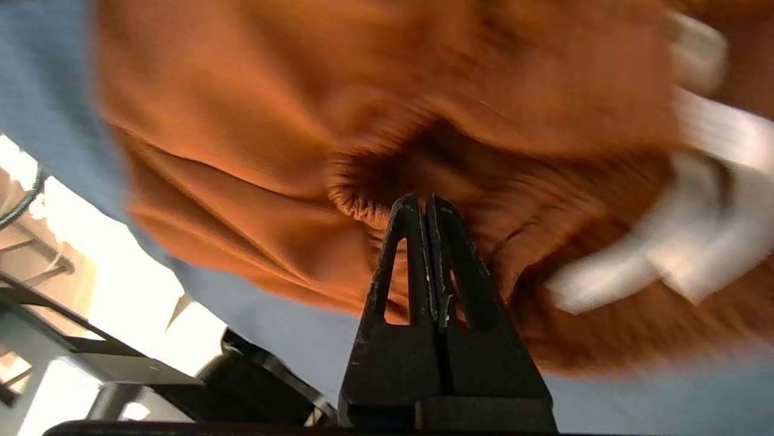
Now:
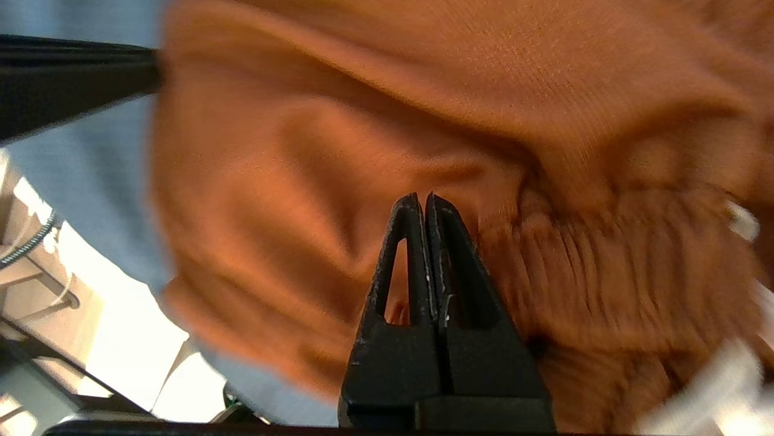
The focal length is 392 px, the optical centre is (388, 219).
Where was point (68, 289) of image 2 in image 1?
[60, 255]
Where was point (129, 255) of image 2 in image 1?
[92, 179]
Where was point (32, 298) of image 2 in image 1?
[27, 264]
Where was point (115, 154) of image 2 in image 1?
[60, 66]
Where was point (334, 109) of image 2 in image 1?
out of view
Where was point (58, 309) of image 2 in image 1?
[54, 274]
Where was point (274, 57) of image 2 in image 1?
out of view
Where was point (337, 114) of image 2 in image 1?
out of view
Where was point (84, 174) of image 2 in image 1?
[32, 92]
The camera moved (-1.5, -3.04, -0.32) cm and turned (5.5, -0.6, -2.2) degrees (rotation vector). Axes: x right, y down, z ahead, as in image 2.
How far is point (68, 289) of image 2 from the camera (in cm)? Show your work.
Match in image 1: (60, 255)
Lens distortion: small
Corrected for the turn = (60, 255) rotated by (-5.5, 0.6, 2.2) degrees = (61, 280)
Disparity in y = 280 - 289 = -9 px, too small to triangulate
Depth by eye ≈ 126.4 cm
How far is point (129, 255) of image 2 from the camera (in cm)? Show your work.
Match in image 1: (92, 179)
Lens distortion: small
Corrected for the turn = (92, 179) rotated by (-5.5, 0.6, 2.2) degrees = (101, 206)
Disparity in y = 206 - 255 = -49 px
Pixels from centre = 206 - 219 = -13 px
Depth = (focal length * move down - pixels from centre * move ahead) / disparity = (392 * (-3.04) - (-13) * (-0.32)) / (-49) = (-1191.68 - 4.16) / (-49) = -1195.84 / (-49) = 24.4 cm
